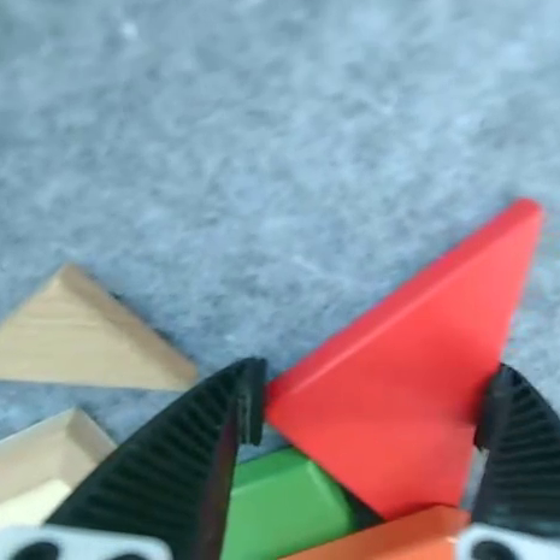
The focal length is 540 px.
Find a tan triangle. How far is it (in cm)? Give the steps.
Location: (72, 336)
Endpoints: (71, 384), (79, 268)
Apparent size = sqrt((79 - 71)^2 + (384 - 268)^2) = 116 px
Physical size ≈ 2.3 cm
Depth = focal length * physical size / apparent size = 540 * 2.3 / 116 = 10.7 cm
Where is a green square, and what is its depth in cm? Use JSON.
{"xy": [289, 508], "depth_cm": 12.5}
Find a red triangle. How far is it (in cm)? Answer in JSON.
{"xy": [381, 404], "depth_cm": 10.9}
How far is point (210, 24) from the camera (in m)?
0.086
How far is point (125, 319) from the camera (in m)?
0.104
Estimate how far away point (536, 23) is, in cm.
8.8
